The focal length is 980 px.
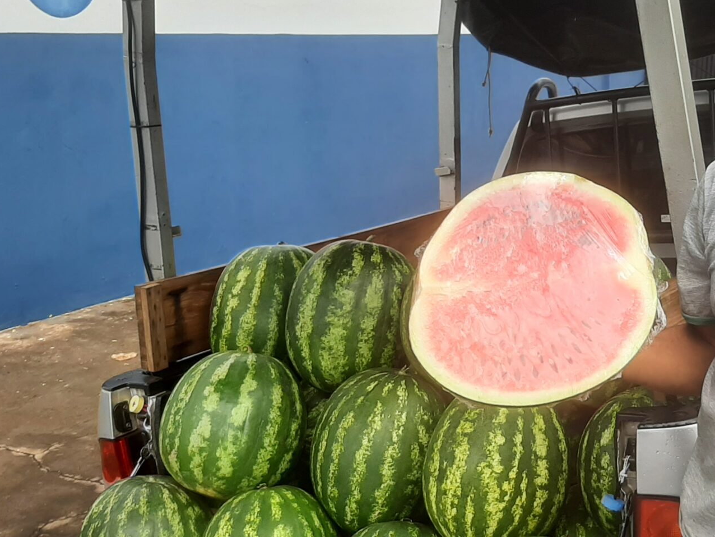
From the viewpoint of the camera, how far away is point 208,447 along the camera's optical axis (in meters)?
2.79

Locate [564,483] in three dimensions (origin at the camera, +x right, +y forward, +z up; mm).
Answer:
(557, 2570, -581)

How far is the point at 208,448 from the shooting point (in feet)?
9.17

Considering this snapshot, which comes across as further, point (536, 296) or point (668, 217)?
point (668, 217)

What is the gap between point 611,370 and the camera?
199cm

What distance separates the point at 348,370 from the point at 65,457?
3.14 metres

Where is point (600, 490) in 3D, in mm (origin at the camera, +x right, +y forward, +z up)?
(648, 2536, -594)

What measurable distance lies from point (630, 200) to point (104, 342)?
4.21m

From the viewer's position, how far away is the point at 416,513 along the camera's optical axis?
9.13 ft

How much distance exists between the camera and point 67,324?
313 inches

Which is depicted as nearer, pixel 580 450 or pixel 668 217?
pixel 580 450

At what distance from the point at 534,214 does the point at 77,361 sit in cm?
540

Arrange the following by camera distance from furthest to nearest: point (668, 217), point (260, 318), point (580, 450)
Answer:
point (668, 217)
point (260, 318)
point (580, 450)

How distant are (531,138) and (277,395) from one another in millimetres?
2879

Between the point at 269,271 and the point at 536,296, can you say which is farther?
the point at 269,271

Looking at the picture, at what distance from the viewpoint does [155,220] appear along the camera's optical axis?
4133 mm

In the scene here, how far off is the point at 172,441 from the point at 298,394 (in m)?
0.40

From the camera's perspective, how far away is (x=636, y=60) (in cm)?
614

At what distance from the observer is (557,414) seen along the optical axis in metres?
2.69

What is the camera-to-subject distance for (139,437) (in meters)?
3.12

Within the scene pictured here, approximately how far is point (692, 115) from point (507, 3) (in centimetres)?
328

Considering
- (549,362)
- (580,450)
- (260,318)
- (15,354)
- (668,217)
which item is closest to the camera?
(549,362)

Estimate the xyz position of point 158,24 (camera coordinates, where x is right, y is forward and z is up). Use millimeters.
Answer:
(-1602, 8386, 1982)
